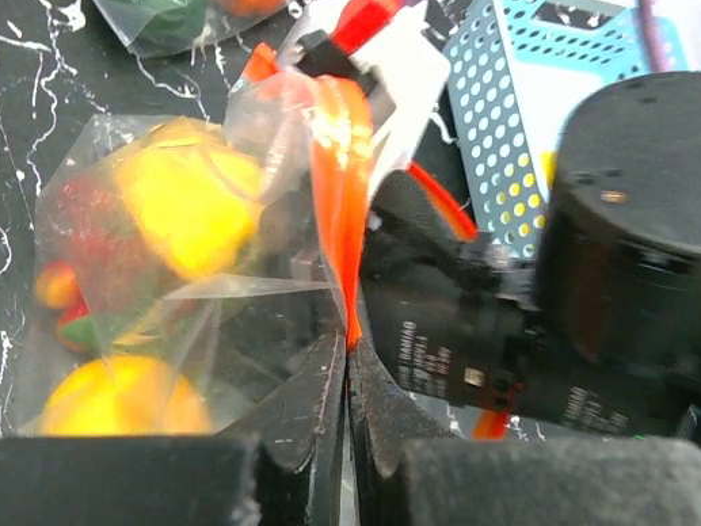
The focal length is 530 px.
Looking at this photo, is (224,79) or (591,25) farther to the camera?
(591,25)

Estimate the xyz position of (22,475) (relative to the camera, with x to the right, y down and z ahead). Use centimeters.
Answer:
(-2.0, 1.3, 3.2)

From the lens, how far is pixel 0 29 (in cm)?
31.4

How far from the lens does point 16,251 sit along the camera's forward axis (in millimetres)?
284

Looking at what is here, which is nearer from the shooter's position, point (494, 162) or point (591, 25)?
point (494, 162)

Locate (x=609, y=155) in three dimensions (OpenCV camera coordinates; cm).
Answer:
(5.5, -2.3, 11.2)

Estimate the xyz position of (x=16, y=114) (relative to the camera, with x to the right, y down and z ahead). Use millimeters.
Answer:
(-191, -85, 304)

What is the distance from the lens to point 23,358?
27.1cm

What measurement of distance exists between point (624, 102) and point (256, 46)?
298 millimetres

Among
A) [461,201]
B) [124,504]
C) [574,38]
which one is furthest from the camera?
[574,38]

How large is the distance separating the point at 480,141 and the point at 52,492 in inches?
15.57

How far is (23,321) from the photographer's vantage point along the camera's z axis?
27.5 centimetres

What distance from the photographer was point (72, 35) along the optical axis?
33.0 cm

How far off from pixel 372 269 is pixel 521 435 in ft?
0.85

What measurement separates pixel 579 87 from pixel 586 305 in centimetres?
45.5

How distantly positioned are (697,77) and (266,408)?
11.7cm

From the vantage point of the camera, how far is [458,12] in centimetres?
47.7

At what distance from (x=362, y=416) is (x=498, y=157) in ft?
1.06

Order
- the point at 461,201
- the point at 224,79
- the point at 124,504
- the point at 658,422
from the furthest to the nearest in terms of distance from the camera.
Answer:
the point at 461,201, the point at 224,79, the point at 658,422, the point at 124,504

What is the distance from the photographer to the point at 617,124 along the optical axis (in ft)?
0.38

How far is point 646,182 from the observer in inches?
4.20

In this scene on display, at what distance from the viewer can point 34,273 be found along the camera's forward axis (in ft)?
0.93

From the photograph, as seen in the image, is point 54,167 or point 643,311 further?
point 54,167
